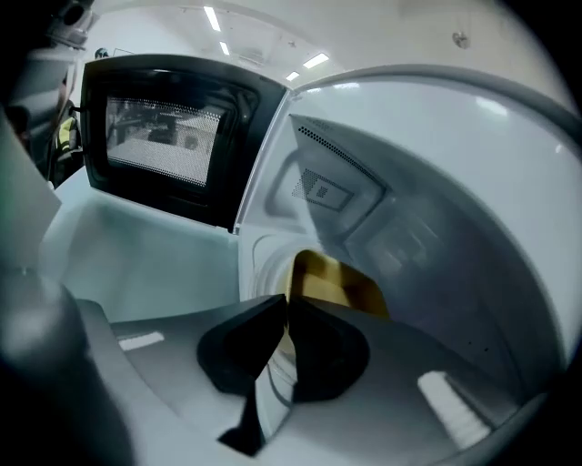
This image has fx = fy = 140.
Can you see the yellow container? yes
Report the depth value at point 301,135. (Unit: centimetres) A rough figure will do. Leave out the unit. 15
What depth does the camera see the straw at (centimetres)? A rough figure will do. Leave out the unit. not visible
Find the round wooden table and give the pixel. no round wooden table in view
